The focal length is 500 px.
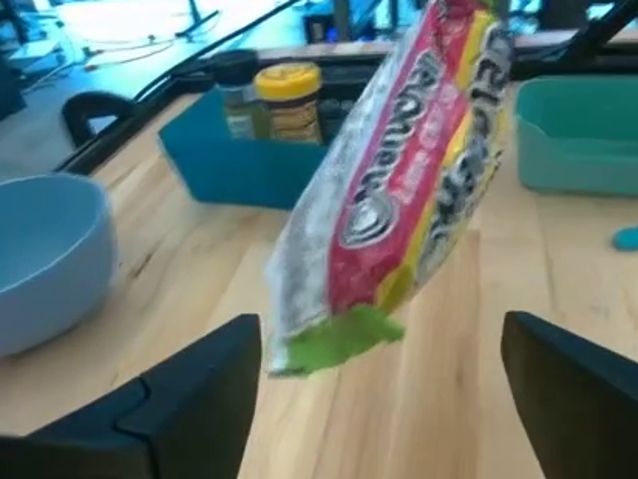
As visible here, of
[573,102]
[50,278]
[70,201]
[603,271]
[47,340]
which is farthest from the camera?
[573,102]

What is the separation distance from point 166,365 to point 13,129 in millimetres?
3742

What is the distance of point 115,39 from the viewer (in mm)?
4232

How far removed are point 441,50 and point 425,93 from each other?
0.016m

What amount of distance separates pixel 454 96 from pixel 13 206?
0.361m

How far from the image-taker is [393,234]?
0.136m

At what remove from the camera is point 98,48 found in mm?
4182

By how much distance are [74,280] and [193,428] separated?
0.887 ft

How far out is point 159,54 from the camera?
385.6 centimetres

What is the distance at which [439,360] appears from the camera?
0.283 m

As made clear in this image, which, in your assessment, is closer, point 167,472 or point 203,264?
point 167,472

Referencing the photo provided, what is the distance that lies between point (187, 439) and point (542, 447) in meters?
0.063

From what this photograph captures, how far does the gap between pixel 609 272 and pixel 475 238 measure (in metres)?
0.092

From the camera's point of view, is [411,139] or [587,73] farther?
[587,73]

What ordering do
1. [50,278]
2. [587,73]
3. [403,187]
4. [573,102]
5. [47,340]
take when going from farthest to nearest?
1. [587,73]
2. [573,102]
3. [47,340]
4. [50,278]
5. [403,187]

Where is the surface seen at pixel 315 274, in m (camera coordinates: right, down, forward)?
(-0.001, 0.010, 0.138)

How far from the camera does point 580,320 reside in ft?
0.949

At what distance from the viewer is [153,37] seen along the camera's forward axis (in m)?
4.146

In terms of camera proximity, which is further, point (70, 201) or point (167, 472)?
point (70, 201)

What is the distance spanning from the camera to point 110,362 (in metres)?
0.321

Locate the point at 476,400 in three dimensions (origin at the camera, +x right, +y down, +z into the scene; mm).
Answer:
(84, 85, 259)

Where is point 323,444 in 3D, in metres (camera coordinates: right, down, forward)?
(0.003, 0.105, 0.253)

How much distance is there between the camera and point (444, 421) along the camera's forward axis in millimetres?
252
